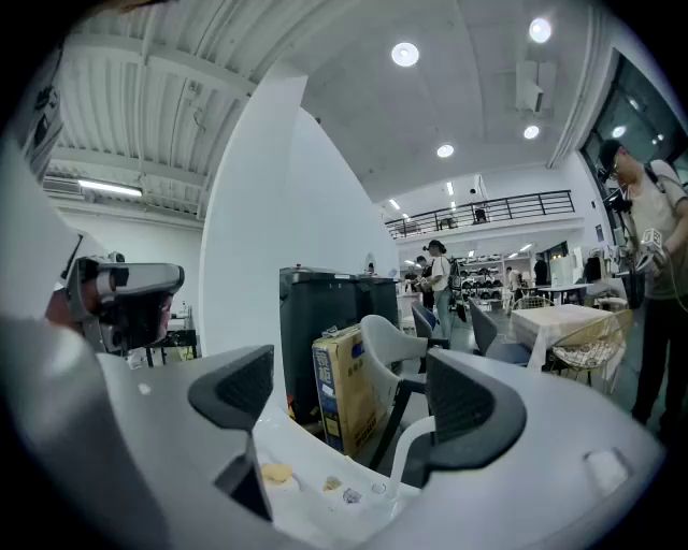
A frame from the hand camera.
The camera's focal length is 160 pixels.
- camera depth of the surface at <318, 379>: 28 inches
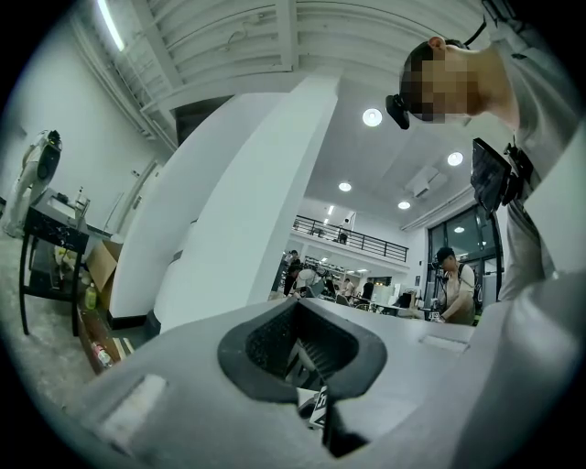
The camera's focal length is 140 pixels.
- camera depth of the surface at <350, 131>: 155 inches
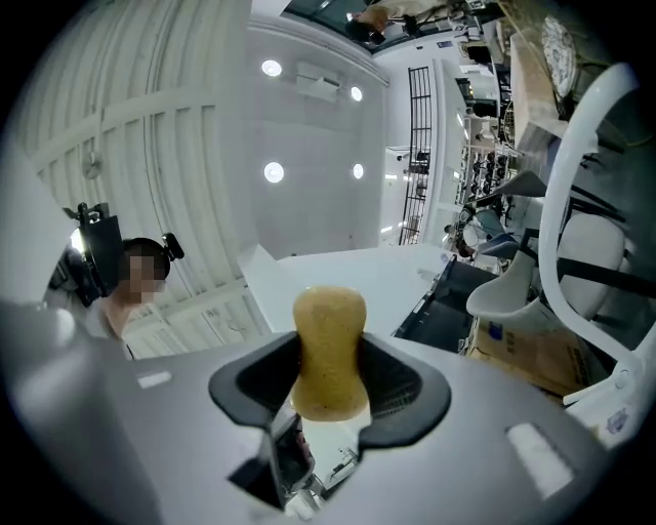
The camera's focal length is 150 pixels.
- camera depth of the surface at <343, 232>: 262 inches
